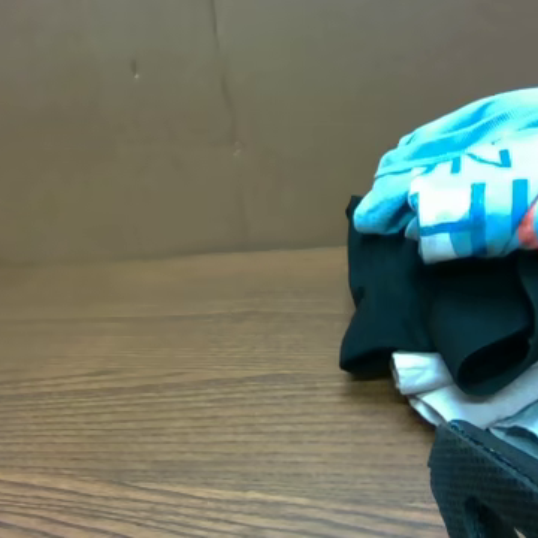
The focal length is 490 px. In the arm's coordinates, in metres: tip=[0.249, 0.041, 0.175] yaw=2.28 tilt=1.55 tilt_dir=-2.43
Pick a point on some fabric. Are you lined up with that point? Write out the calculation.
Fabric: at (498, 311)
Where the gripper would land, going straight down: below the picture
Error right in the picture ≈ 0.155 m
Error up in the picture ≈ 0.170 m
Picture right, in the arm's axes = (cos(yaw), sin(yaw)) = (cos(2.28), sin(2.28)) = (-0.651, 0.759)
Picture up, in the arm's axes = (-sin(yaw), cos(yaw)) = (-0.759, -0.651)
Move = error right · picture right + error up · picture up = 0.155 · (-0.651, 0.759) + 0.170 · (-0.759, -0.651) = (-0.230, 0.007) m
Goal = tip + move = (0.249, 0.041) + (-0.230, 0.007) = (0.019, 0.048) m
Length of the move = √((-0.230)² + 0.007²) = 0.230 m
Lined up (within 0.02 m)? 0.230 ≥ 0.02, so no
